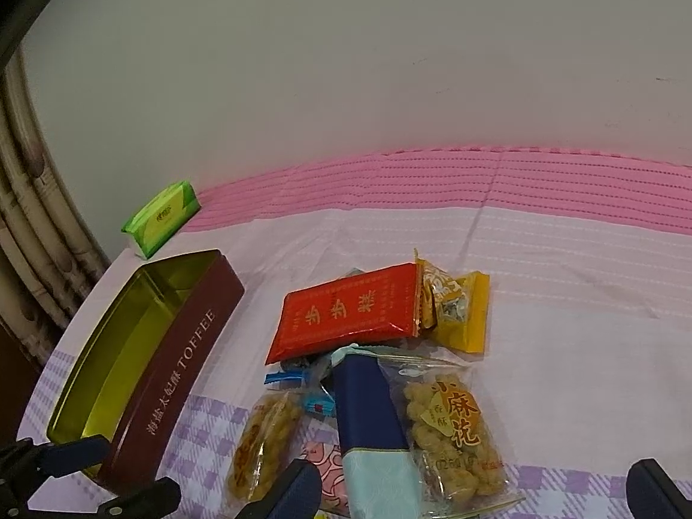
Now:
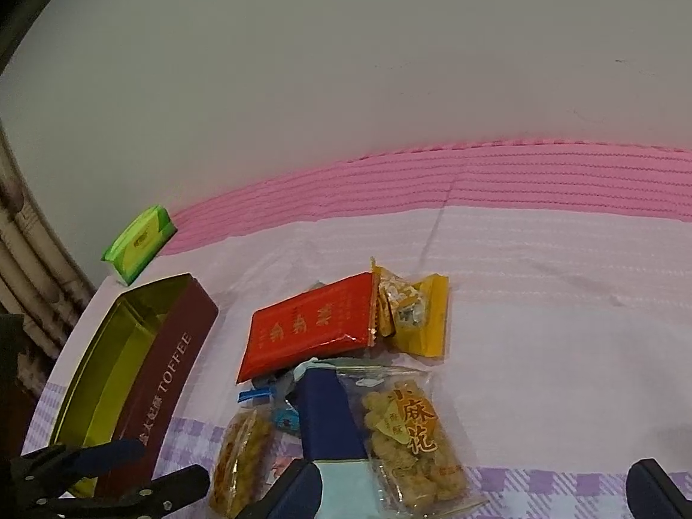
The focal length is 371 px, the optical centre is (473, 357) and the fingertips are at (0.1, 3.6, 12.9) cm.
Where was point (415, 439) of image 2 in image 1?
[459, 432]
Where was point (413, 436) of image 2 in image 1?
[457, 428]
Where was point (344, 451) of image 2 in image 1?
[383, 440]
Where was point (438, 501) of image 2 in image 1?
[478, 496]
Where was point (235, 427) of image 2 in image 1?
[262, 409]
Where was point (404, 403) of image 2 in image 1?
[448, 396]
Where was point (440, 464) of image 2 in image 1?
[482, 459]
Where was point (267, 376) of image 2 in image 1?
[299, 360]
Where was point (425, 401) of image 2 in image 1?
[469, 395]
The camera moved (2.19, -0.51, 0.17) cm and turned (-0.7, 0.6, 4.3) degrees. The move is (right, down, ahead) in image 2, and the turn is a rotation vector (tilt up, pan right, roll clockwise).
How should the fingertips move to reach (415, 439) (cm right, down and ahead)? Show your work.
In image 1: (459, 432)
Lens distortion: small
Without the rotation = (459, 432) rotated by (0.7, -0.6, -4.3) degrees = (461, 428)
Shift in x = 461 - 415 = 46 px
Pixels from centre = 461 - 473 = -12 px
Depth = (focal length * move right - pixels from centre * move ahead) / shift = (371 * 2.19 - (-12) * 0.17) / 46 = (812.49 - (-2.04)) / 46 = 814.53 / 46 = 17.7 cm
Right of the camera = (x - centre x) * depth / focal length = (415 - 473) * 17.7 / 371 = -2.8 cm
Down from the camera = (y - centre y) * depth / focal length = (439 - 357) * 17.7 / 371 = 3.9 cm
Offset = (right, down, depth) - fingertips = (-2.8, 3.9, 17.7) - (0.1, 3.6, 12.9) = (-2.9, 0.3, 4.8) cm
Between the fingers? no
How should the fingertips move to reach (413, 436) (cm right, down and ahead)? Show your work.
In image 1: (457, 428)
Lens distortion: small
Without the rotation = (457, 428) rotated by (0.7, -0.6, -4.3) degrees = (458, 424)
Shift in x = 458 - 413 = 45 px
Pixels from centre = 458 - 473 = -15 px
Depth = (focal length * move right - pixels from centre * move ahead) / shift = (371 * 2.19 - (-15) * 0.17) / 45 = (812.49 - (-2.55)) / 45 = 815.04 / 45 = 18.1 cm
Right of the camera ≈ -3.0 cm
Down from the camera ≈ 4.0 cm
Offset = (right, down, depth) - fingertips = (-3.0, 4.0, 18.1) - (0.1, 3.6, 12.9) = (-3.1, 0.4, 5.2) cm
Between the fingers? no
